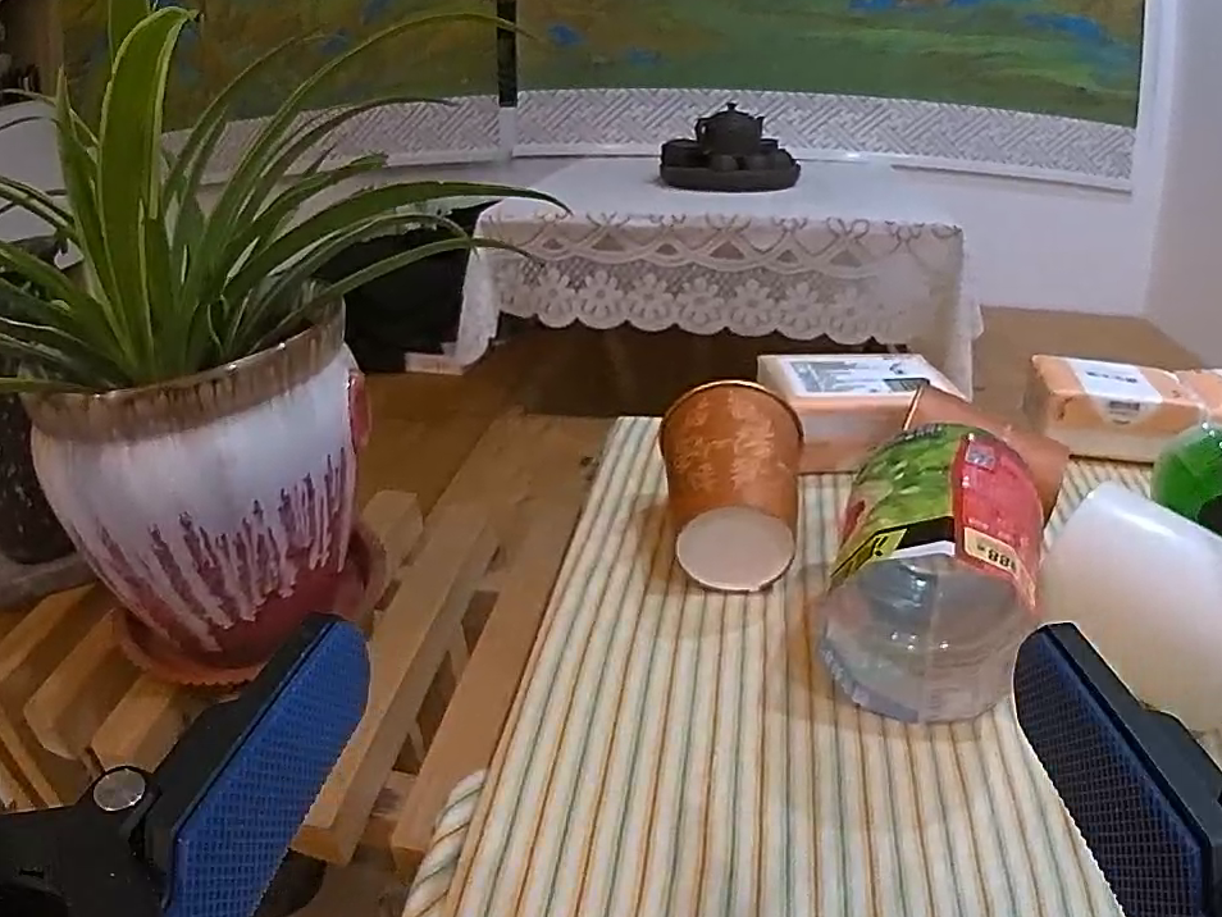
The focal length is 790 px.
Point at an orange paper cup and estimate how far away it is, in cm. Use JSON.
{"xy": [728, 436], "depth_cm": 36.5}
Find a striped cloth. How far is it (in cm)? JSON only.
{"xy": [714, 893], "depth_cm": 20.7}
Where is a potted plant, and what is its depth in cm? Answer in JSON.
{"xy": [179, 355], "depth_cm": 27.2}
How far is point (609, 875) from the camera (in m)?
0.21
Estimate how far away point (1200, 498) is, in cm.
34.3
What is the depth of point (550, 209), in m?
1.13
